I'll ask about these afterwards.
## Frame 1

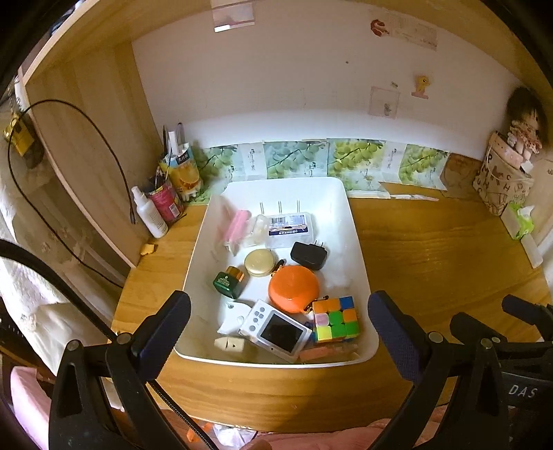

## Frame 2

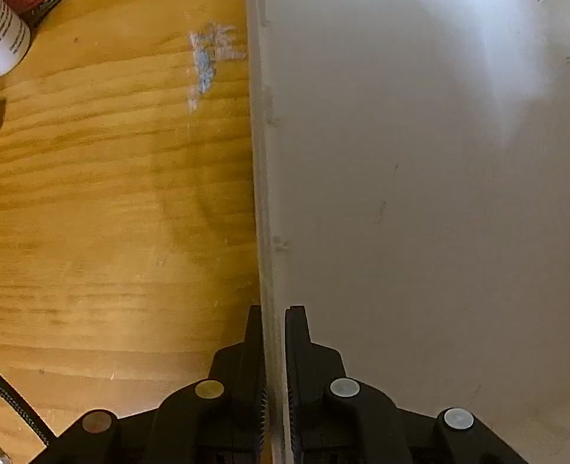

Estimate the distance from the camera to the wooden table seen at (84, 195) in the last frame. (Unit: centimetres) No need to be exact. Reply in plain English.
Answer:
Roughly 18 cm.
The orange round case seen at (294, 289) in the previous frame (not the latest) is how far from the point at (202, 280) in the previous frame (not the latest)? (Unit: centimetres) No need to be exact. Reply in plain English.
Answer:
I'd say 14 cm.
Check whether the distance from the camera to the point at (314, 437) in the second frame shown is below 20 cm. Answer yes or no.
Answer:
Yes
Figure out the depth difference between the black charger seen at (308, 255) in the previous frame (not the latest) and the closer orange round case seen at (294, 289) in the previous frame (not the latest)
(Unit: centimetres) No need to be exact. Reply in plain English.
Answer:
It's 5 cm deeper.
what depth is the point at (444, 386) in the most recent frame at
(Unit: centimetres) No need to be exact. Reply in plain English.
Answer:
Somewhere near 17 cm.
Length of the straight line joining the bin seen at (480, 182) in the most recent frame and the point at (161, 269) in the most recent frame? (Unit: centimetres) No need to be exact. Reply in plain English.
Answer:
Looks like 18 cm.
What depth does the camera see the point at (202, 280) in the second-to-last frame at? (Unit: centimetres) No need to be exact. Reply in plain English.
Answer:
I'd say 31 cm.
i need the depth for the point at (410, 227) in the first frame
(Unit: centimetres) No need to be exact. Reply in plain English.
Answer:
36 cm.
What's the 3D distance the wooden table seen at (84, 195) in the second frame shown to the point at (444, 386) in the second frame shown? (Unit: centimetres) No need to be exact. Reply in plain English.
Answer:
They're about 22 cm apart.
